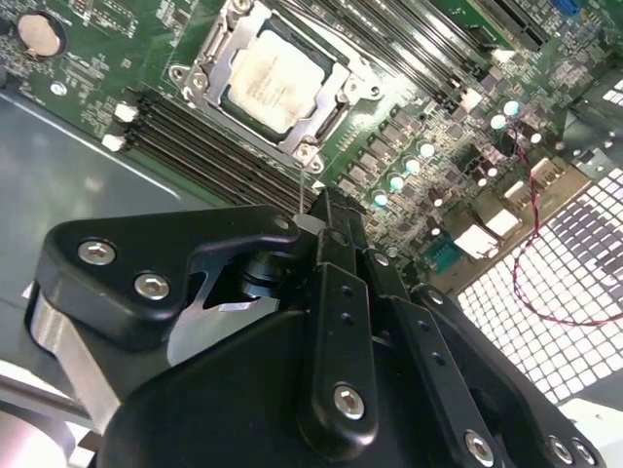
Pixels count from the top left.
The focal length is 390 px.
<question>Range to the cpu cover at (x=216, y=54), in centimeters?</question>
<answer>approx. 20.0 cm</answer>
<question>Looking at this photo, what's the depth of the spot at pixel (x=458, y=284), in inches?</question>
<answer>approx. 9.8 in</answer>
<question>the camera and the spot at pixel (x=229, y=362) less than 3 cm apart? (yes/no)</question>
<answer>no</answer>
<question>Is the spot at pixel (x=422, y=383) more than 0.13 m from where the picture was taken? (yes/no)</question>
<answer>no</answer>
